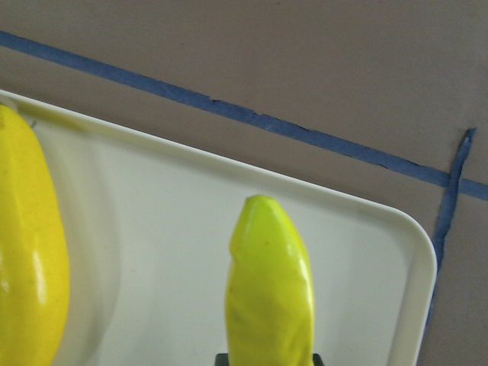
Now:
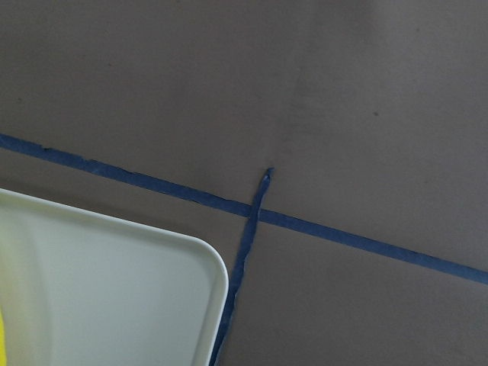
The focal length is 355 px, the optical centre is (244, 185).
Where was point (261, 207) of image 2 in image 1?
[462, 176]
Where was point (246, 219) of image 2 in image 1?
[444, 189]
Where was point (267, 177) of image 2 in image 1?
[468, 139]
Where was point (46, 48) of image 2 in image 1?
out of view
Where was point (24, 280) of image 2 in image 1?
[195, 248]
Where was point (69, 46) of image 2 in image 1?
out of view
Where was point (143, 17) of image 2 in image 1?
out of view
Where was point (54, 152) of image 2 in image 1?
[223, 105]
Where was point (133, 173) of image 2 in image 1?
[311, 131]
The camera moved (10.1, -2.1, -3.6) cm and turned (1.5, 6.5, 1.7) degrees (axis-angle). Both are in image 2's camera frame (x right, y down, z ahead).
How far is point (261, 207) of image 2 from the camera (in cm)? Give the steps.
Match in image 1: (462, 176)
Lens distortion: small
With the camera's turn undone = (462, 176) rotated by (-1.5, -6.5, -1.7) degrees = (410, 180)
Parallax in x = 410 - 261 = 149 px
Pixels from centre = 410 - 244 = 166 px
Depth = (focal length · move right - pixels from centre · move ahead) / parallax = (355 · 10.1 - 166 · (-3.6)) / 149 = (3585.5 - (-597.6)) / 149 = 4183.1 / 149 = 28.1 cm
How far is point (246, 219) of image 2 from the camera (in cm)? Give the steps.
Match in image 1: (444, 189)
Lens distortion: small
With the camera's turn undone = (444, 189) rotated by (-1.5, -6.5, -1.7) degrees = (394, 193)
Parallax in x = 394 - 246 = 148 px
Pixels from centre = 394 - 244 = 150 px
Depth = (focal length · move right - pixels from centre · move ahead) / parallax = (355 · 10.1 - 150 · (-3.6)) / 148 = (3585.5 - (-540)) / 148 = 4125.5 / 148 = 27.9 cm
